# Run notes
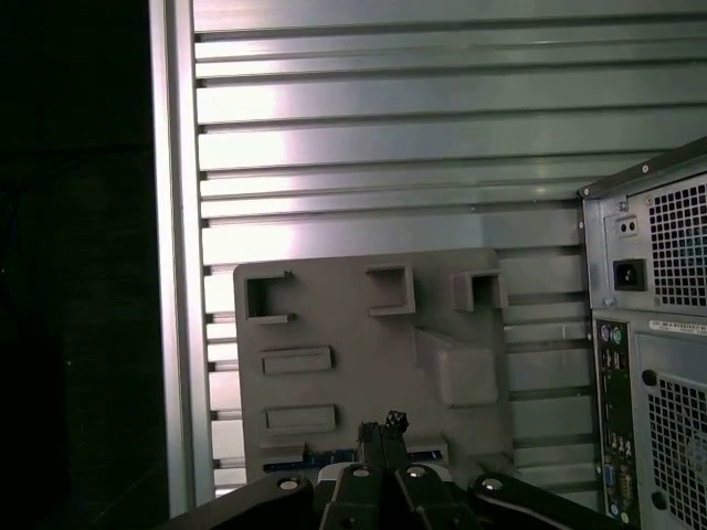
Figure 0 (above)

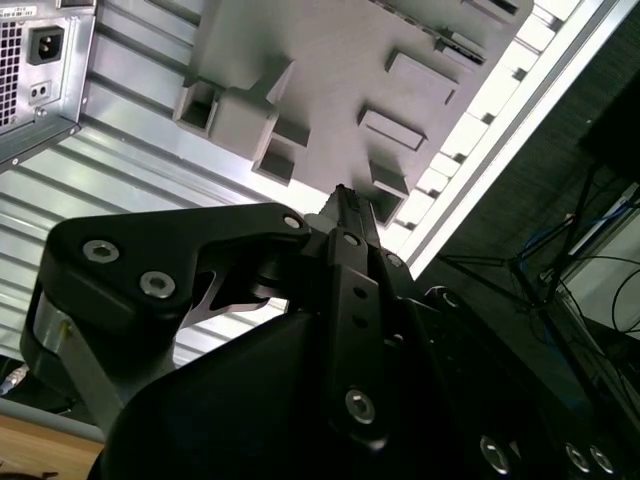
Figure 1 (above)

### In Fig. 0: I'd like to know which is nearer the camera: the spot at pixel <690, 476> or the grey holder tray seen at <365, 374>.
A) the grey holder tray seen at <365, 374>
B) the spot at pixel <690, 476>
B

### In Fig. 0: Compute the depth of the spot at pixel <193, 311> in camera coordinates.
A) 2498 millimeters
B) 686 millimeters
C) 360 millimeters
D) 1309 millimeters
C

